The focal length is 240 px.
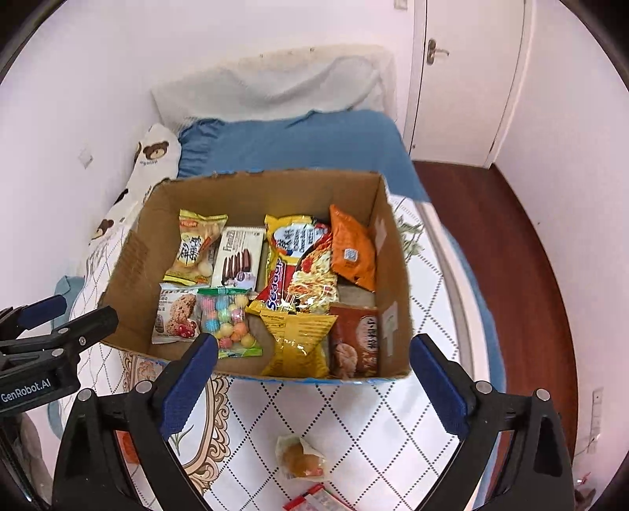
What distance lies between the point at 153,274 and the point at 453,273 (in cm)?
43.1

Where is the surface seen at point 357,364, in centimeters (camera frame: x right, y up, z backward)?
(4.8, -10.6, -24.6)

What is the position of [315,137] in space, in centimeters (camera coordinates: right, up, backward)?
(1.0, 63.0, -107.6)

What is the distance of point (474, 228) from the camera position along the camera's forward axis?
4.124 ft

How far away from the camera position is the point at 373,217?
33.1cm

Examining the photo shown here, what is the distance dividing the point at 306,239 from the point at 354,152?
0.85 m

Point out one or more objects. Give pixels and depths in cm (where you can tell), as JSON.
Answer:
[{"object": "noodle pack", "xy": [300, 267], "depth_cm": 28.9}, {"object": "dark wood floor", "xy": [507, 235], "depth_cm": 121.4}, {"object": "candy bag", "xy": [230, 320], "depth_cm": 26.9}, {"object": "wrapped brown pastry", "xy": [300, 458], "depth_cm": 21.0}, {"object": "door", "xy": [464, 79]}, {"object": "cardboard box", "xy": [131, 256], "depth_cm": 25.5}]

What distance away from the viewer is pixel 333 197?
32.4 cm

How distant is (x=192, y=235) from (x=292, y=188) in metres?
0.15

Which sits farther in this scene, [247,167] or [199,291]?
[247,167]

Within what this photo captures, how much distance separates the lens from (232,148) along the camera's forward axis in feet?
3.62

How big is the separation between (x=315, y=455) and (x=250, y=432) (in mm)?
80

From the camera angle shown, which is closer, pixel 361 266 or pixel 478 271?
pixel 361 266

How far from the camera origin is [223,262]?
1.017ft

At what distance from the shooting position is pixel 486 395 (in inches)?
2.24

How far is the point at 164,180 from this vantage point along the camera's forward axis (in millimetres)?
988

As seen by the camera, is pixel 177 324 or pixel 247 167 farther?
pixel 247 167

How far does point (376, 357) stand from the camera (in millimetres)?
259
